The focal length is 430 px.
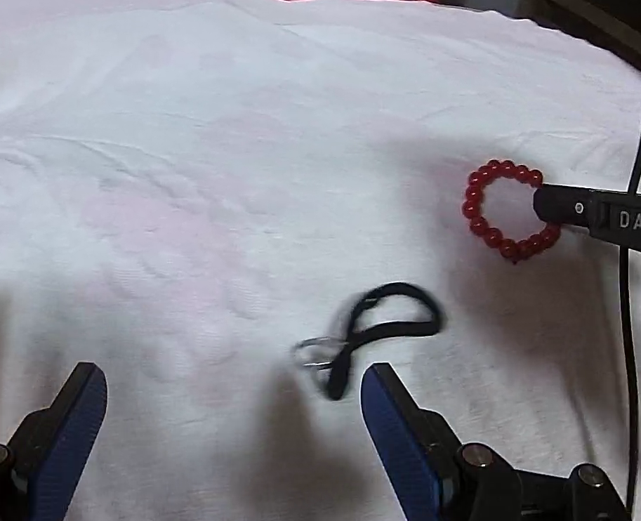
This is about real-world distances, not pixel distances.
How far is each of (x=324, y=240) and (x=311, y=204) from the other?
23 millimetres

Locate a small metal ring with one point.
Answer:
(318,351)

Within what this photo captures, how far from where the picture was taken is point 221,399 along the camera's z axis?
0.475 feet

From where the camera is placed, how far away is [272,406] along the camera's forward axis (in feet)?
0.482

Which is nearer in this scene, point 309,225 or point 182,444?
point 182,444

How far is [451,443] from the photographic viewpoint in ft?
0.275

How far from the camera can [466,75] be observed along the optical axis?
1.107 ft

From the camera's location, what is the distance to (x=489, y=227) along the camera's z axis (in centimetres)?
20.7

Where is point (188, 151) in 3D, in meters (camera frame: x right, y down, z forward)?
(-0.074, -0.063, 0.232)

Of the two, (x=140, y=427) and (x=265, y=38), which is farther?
(x=265, y=38)

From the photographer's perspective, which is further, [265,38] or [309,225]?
[265,38]

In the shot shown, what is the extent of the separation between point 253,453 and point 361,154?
0.554ft

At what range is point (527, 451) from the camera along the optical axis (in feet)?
0.464

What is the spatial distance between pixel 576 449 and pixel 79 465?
17.5cm

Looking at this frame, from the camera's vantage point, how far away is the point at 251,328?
0.544 ft

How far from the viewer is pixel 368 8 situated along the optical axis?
45.7 cm

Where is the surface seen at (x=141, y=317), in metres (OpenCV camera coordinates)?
(-0.070, 0.023, 0.160)

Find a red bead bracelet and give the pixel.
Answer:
(476, 203)

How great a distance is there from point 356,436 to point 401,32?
0.399 m
